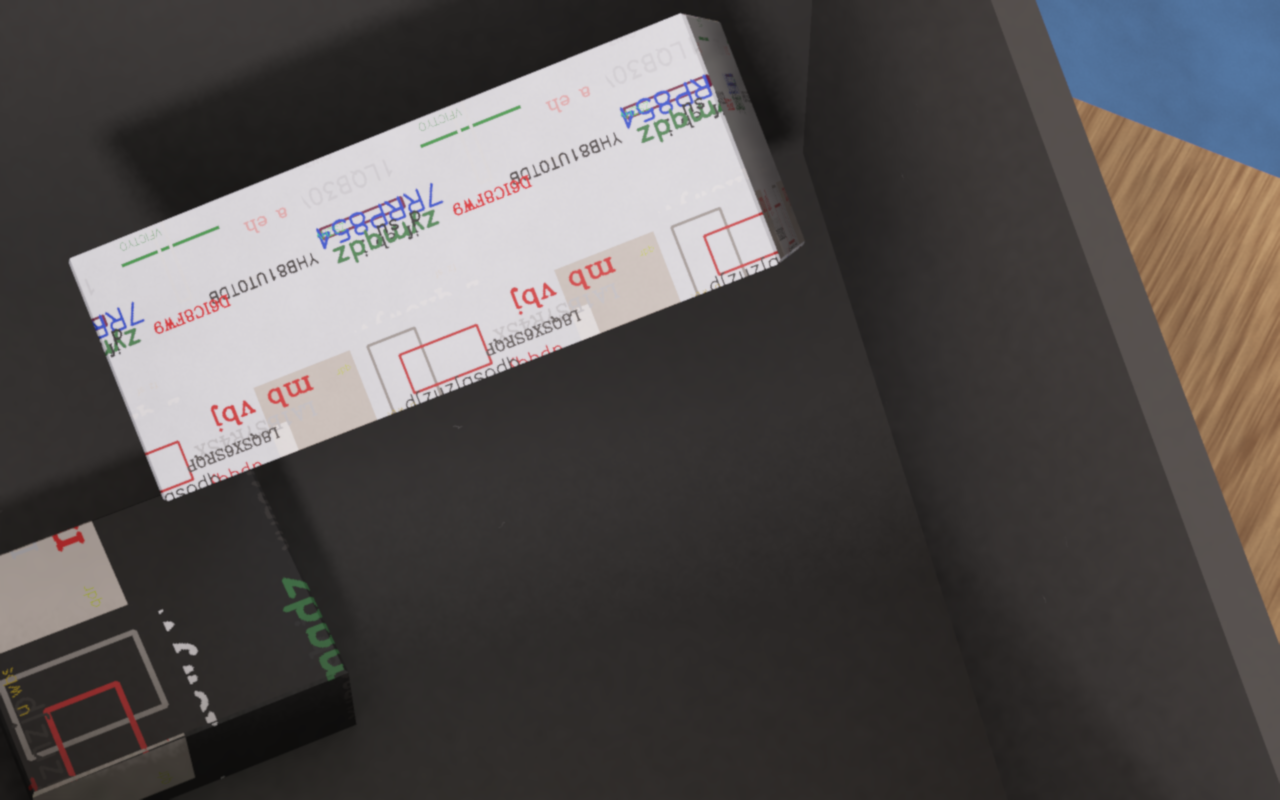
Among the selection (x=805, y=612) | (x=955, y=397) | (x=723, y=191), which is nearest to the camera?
(x=723, y=191)

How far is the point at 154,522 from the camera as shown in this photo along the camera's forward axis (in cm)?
86.7

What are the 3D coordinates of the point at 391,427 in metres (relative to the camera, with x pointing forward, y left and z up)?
(0.918, 0.069, -0.008)

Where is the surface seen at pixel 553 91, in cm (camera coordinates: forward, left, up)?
(78.0, 2.0, 7.2)

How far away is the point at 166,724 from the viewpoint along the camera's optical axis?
0.833 metres

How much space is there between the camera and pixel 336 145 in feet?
3.027

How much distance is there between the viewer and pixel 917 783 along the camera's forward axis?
0.856m

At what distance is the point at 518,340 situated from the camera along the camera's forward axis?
78.6 centimetres

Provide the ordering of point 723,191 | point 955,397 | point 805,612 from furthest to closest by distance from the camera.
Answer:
1. point 805,612
2. point 955,397
3. point 723,191

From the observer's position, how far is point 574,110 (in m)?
0.779

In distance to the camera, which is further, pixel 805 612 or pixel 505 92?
pixel 805 612

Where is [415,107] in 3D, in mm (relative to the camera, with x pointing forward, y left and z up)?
(917, 62, 80)

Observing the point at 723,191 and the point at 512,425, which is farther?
the point at 512,425

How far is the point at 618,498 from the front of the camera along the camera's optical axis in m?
0.905

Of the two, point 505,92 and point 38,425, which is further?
point 38,425

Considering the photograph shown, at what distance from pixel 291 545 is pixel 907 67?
0.216 meters

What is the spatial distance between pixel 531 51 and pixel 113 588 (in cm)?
18.6

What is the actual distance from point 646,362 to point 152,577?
157 mm

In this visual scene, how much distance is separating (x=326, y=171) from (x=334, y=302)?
3.1 cm

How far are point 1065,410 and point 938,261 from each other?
0.348ft

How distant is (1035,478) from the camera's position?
2.490 feet

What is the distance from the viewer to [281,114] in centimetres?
90.7

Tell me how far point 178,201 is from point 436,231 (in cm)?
16.4
